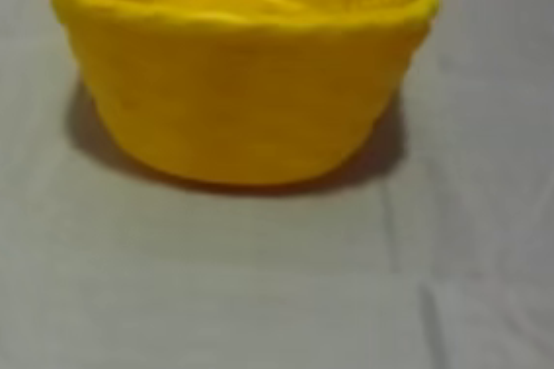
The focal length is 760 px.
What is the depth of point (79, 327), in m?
0.31
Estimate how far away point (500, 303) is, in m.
0.35
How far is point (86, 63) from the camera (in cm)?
32.6
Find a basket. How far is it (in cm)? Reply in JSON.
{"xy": [246, 92], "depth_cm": 31.5}
